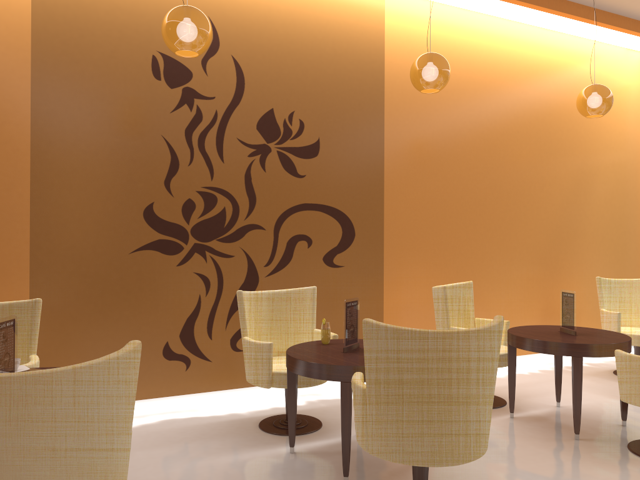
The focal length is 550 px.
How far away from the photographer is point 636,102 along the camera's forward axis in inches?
283

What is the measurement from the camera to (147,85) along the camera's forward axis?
4479mm

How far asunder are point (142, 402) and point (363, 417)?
255 cm

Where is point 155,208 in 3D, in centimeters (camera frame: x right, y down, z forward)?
(-133, -26, 451)

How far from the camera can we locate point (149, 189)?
14.7ft

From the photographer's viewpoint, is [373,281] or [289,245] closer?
[289,245]

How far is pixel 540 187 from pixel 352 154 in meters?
2.52

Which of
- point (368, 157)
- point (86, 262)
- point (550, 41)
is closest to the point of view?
point (86, 262)

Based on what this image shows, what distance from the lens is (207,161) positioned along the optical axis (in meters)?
4.69

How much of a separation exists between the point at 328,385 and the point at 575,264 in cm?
348

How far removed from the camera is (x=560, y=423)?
4.23 m

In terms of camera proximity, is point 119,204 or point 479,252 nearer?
point 119,204

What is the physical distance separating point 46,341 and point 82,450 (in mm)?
2701

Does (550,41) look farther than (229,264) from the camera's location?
Yes

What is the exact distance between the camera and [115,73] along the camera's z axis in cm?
437

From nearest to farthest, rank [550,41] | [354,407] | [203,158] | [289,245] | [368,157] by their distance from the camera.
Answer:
[354,407] → [203,158] → [289,245] → [368,157] → [550,41]

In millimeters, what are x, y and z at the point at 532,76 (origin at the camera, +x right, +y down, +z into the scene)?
(2445, -1878, 6367)

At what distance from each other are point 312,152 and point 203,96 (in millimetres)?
1100

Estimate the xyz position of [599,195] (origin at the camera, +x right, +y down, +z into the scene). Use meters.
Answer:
(3.47, -0.55, 6.87)

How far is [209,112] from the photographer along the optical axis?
470cm

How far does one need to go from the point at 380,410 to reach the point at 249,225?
8.55 feet

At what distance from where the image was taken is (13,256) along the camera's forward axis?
4.06 metres

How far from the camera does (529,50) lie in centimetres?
634
